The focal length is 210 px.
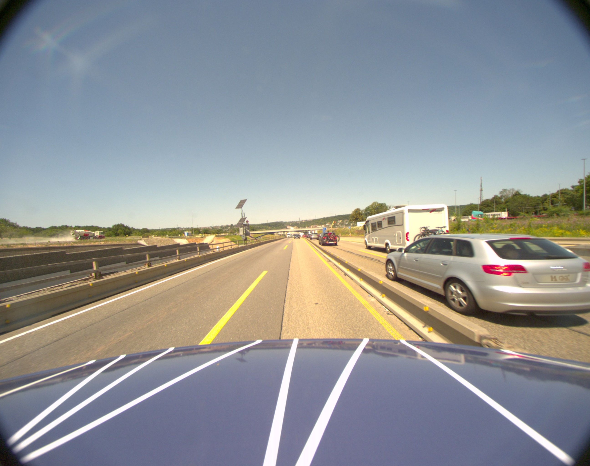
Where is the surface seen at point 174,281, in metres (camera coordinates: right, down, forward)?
(-4.59, 1.74, 7.81)

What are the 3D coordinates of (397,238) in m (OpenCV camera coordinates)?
(5.77, 0.17, 11.78)

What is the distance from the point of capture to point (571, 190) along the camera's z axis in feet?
193

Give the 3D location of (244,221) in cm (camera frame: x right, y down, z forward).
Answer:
(-654, -178, 2601)

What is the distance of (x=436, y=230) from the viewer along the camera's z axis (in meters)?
9.73

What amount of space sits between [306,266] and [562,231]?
910 inches

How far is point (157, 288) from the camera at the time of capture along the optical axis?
272 inches

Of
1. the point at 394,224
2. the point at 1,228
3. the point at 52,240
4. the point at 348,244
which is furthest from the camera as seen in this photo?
the point at 1,228

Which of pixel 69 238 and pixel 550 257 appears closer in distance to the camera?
pixel 550 257

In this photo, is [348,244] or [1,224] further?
[1,224]

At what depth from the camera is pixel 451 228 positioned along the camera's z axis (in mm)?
10159

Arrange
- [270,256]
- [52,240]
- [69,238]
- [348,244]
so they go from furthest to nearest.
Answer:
1. [69,238]
2. [52,240]
3. [348,244]
4. [270,256]

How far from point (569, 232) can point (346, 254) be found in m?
18.5

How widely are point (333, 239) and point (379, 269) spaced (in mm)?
13105

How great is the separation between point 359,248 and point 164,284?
1556 cm

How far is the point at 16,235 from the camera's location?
253 feet

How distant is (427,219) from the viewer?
33.4 feet

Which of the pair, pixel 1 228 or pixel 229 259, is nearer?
pixel 229 259

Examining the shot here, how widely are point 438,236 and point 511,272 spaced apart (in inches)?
287

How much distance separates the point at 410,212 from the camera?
10.3m

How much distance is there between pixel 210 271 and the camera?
960 centimetres

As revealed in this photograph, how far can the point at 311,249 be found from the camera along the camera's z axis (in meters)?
19.3

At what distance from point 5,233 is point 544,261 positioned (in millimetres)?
130563
